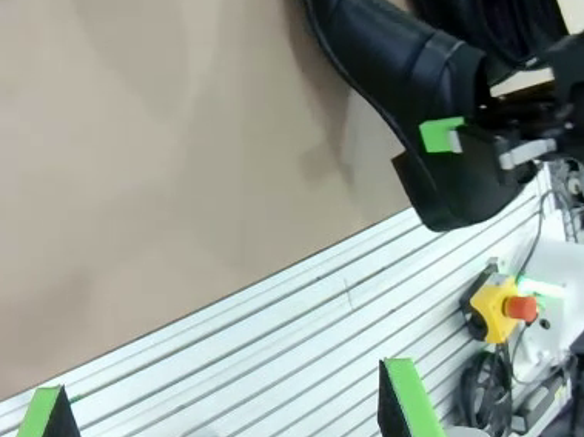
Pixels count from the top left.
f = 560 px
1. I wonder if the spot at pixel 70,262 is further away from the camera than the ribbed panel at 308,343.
no
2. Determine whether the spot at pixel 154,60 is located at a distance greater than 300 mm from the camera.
yes
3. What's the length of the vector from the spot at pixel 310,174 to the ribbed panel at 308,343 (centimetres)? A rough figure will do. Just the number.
26
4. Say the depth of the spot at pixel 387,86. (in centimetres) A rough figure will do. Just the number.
41
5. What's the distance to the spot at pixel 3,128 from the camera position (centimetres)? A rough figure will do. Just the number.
32
